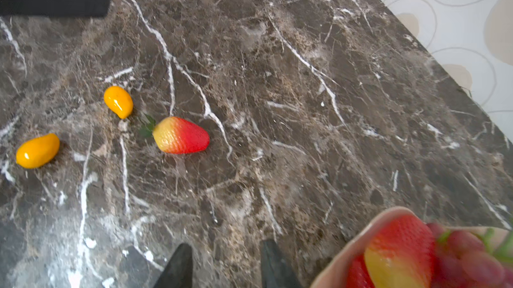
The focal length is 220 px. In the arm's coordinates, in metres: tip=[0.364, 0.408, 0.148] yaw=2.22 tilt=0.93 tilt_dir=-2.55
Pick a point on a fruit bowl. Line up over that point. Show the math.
Fruit bowl: at (335, 271)
Where the gripper would land: (214, 246)
Gap right in the picture ≈ 0.093 m
Gap up in the picture ≈ -0.017 m
Picture right, in the arm's axes = (cos(yaw), sin(yaw)) = (cos(2.22), sin(2.22)) = (-0.605, 0.797)
Picture up, in the arm's axes = (-sin(yaw), cos(yaw)) = (-0.797, -0.605)
Move = gap right × picture right + gap up × picture up = 0.093 × (-0.605, 0.797) + (-0.017) × (-0.797, -0.605) = (-0.043, 0.084) m
Target = tip + move = (0.364, 0.408) + (-0.043, 0.084) = (0.321, 0.492) m
Distance to move = √((-0.043)² + 0.084²) = 0.094 m
Lined up before moving (within 0.02 m)? 0.094 ≥ 0.02, so no
